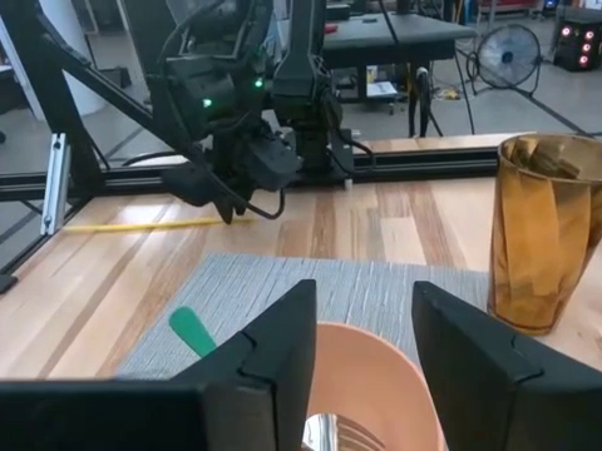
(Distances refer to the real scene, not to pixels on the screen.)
point (534, 171) → point (567, 173) length = 23 mm
real distance point (593, 48) to point (44, 375) = 4085 mm
nearer item, point (534, 171) vs point (593, 48) = point (534, 171)
